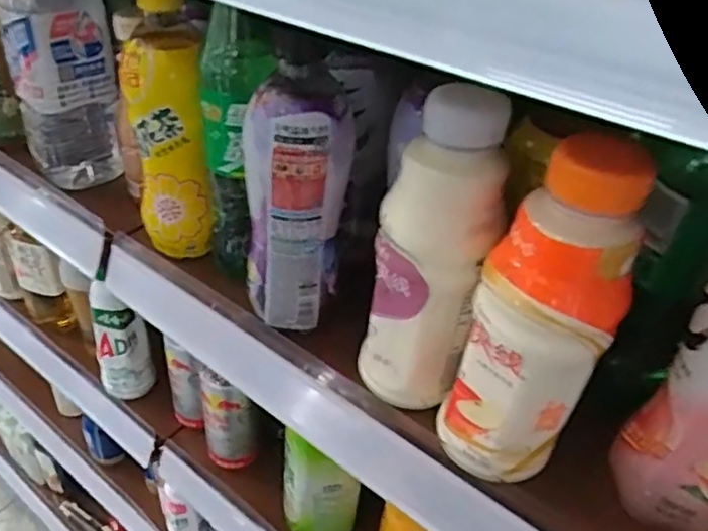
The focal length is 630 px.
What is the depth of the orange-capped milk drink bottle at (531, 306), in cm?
31.5
